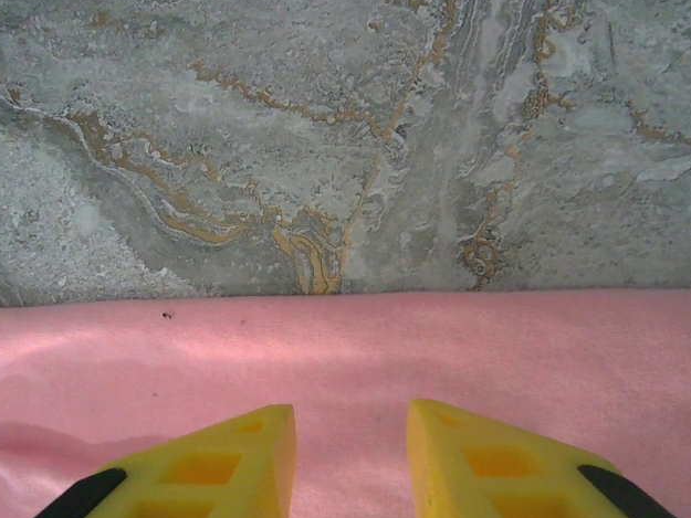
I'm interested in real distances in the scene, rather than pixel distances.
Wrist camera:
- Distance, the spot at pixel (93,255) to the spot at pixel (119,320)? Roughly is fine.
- 0.03 meters
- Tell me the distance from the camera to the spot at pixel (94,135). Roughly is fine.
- 0.16 meters
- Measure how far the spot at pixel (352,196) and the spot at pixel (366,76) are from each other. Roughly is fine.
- 0.04 meters
